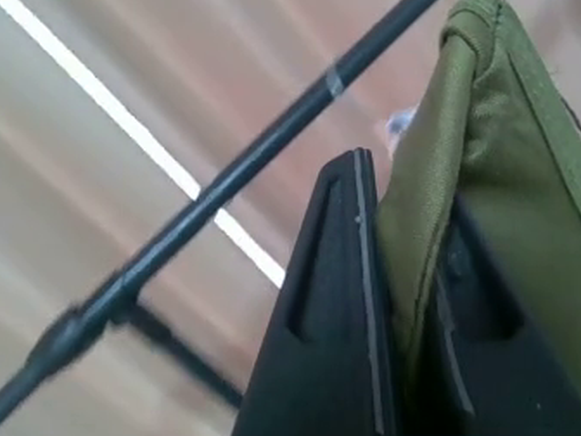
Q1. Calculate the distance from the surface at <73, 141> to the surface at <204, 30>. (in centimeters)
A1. Measured point to point, the surface at <73, 141> and the surface at <204, 30> are 18.0 cm apart.

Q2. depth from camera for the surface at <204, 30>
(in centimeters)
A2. The distance from the camera to the surface at <204, 30> is 60.4 cm.

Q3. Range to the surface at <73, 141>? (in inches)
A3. The camera sees the surface at <73, 141> at a depth of 23.5 in.

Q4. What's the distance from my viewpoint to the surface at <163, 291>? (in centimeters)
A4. The surface at <163, 291> appears at a camera distance of 67.0 cm.

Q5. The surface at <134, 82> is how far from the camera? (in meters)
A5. The z-distance from the camera to the surface at <134, 82> is 0.599 m.

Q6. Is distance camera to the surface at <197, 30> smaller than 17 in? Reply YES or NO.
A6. NO

